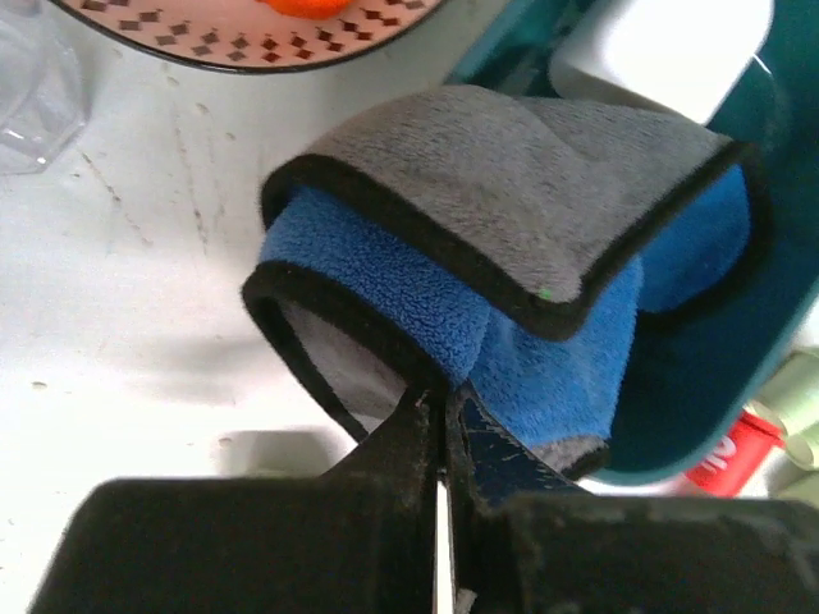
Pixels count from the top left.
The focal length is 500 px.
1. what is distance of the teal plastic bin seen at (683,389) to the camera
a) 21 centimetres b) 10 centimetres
a)
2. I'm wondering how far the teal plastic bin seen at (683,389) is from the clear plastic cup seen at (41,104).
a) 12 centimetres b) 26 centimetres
b)
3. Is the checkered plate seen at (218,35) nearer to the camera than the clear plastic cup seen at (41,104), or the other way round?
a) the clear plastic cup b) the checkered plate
a)
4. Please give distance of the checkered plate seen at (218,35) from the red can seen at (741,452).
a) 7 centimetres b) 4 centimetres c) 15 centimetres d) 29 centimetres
d)
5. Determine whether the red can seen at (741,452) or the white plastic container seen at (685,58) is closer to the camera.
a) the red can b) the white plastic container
b)
